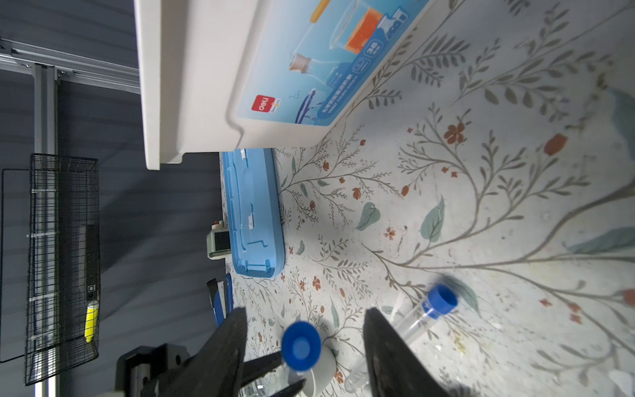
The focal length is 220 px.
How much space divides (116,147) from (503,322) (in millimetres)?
788

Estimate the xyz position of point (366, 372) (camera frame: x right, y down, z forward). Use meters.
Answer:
(0.060, 0.164, 0.218)

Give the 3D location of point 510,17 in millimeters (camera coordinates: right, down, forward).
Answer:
(115, -92, 125)

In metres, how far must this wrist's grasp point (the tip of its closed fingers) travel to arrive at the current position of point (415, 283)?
0.121

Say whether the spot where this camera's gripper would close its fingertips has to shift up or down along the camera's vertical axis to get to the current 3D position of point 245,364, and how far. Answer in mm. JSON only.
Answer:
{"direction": "down", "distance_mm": 55}

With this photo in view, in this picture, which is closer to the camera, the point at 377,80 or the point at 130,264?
the point at 377,80

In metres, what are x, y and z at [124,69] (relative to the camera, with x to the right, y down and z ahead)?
(-0.477, -0.306, 0.586)

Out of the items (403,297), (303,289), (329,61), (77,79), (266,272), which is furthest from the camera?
(77,79)

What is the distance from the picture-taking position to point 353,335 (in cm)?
23.4

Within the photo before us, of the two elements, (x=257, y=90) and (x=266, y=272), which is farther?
(x=266, y=272)

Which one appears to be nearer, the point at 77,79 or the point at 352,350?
the point at 352,350

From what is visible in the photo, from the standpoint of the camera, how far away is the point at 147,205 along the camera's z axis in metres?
0.611

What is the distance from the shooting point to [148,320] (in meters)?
0.590

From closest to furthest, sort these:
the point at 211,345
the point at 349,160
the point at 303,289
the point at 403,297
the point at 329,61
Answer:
1. the point at 211,345
2. the point at 329,61
3. the point at 403,297
4. the point at 349,160
5. the point at 303,289

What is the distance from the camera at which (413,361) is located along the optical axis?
6.6cm

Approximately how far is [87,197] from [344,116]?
2.111 feet

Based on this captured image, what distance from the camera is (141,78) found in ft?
0.371

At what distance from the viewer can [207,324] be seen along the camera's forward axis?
0.665 meters

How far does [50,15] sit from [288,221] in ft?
1.964

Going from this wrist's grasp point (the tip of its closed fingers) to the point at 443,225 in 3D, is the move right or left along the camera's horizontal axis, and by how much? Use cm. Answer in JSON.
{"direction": "right", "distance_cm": 9.8}

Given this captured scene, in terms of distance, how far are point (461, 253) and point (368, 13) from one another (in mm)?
156

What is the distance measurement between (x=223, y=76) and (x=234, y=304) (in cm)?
59.0

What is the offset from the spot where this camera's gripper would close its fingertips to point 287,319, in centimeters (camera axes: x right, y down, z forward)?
(-2.7, 13.6, 25.7)

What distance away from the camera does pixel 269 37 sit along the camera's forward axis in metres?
0.128

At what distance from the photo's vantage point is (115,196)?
576 millimetres

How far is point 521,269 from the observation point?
124 mm

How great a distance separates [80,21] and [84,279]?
1.567 ft
